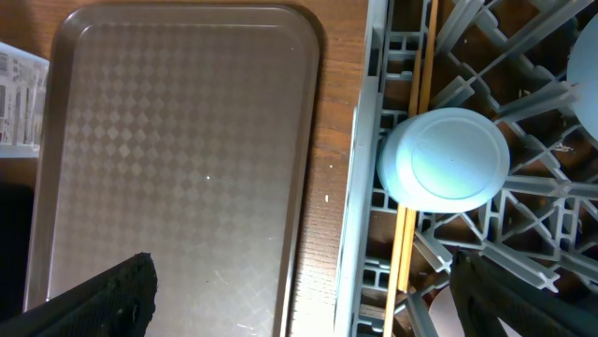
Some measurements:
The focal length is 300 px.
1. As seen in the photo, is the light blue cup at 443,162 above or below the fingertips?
above
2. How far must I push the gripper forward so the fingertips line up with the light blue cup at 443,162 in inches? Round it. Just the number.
3
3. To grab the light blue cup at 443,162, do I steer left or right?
right
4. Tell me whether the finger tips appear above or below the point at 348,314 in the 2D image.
above
